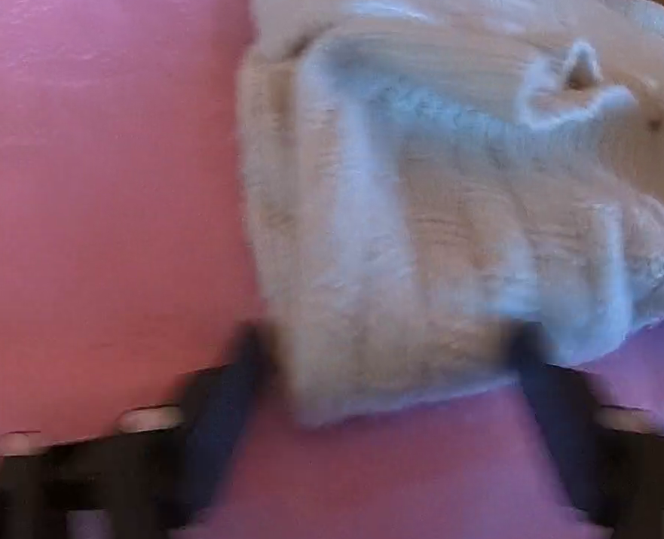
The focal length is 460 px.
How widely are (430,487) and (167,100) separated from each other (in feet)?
0.511

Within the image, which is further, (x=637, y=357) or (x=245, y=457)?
(x=637, y=357)

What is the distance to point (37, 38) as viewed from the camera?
159mm

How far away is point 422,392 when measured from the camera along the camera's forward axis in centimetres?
11.8

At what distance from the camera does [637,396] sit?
142 millimetres

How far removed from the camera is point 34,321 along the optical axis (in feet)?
0.356

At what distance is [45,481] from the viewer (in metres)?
0.065

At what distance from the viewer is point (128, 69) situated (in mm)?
162

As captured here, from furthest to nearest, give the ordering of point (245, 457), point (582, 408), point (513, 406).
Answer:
1. point (513, 406)
2. point (245, 457)
3. point (582, 408)

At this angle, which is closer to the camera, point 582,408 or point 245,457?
point 582,408

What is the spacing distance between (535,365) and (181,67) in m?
0.166

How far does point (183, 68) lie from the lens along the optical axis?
16.9 centimetres

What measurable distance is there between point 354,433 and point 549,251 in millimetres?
78

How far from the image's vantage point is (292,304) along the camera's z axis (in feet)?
0.398

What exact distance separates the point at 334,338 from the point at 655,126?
17.9cm

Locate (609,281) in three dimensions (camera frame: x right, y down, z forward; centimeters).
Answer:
(8.4, 0.6, 12.4)

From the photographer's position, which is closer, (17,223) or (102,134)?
(17,223)

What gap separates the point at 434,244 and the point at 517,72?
66 millimetres

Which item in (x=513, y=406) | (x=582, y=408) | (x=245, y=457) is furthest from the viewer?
(x=513, y=406)

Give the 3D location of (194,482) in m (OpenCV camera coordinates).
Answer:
(-0.026, 0.039, 0.076)

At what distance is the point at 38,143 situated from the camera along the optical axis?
135 mm

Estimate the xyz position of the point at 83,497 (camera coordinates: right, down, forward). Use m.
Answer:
(-0.045, 0.042, 0.067)

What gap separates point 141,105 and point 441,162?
0.111 metres
